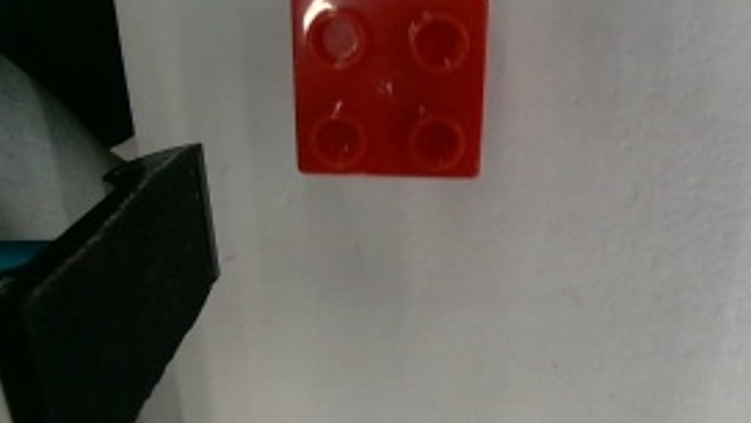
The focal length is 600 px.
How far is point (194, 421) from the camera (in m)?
0.162
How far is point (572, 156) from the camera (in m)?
0.144
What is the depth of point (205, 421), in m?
0.162
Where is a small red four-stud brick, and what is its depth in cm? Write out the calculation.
Pixel: (387, 81)
Edges: (294, 78), (484, 85)
Span in the image = √((484 - 294)² + (85 - 78)²) = 190 px
Physical span ≈ 3.1 cm
Depth = focal length × physical span / span in the image = 600 × 3.1 / 190 = 9.8 cm
